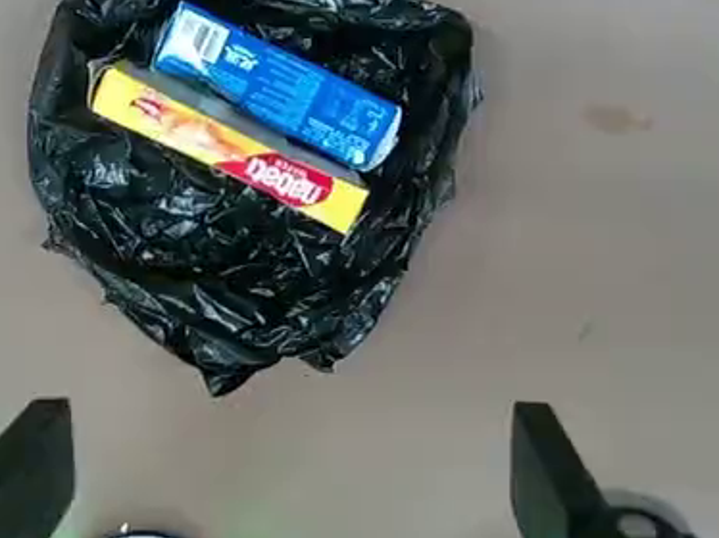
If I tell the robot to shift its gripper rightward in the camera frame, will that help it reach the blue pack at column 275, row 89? No
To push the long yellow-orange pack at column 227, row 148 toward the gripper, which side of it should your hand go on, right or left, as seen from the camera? Left
